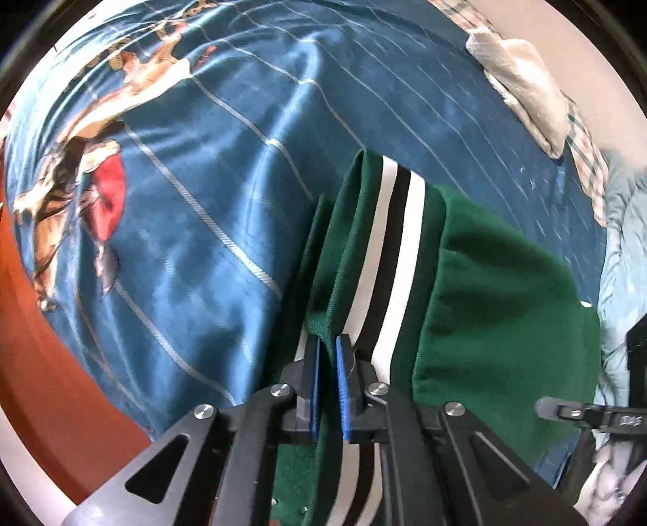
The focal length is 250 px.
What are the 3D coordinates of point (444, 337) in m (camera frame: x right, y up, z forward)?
(0.076, -0.040, 0.140)

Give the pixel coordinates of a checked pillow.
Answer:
(590,161)

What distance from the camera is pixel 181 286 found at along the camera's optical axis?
0.117 metres

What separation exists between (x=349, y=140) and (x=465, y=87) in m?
0.262

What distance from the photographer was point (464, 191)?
0.200 metres

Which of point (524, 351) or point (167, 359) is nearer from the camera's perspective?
point (167, 359)

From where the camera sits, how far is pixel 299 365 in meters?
0.095

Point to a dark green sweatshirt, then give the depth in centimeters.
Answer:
(497, 291), 14.6 centimeters

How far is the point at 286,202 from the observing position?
0.440 ft

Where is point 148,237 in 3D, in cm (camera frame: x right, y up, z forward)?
(-10.1, 2.1, 11.5)

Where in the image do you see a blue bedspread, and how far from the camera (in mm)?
[227, 194], 130 mm

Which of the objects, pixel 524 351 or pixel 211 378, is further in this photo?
pixel 524 351

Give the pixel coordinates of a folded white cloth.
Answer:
(521,84)

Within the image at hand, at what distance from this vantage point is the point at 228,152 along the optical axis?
0.135m

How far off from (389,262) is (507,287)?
10.4cm

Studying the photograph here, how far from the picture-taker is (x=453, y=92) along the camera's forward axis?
222 millimetres

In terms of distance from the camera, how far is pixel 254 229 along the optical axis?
12.5 cm

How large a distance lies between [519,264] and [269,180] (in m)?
0.192

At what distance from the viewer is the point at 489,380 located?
13.8 cm

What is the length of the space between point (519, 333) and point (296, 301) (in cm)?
17.7
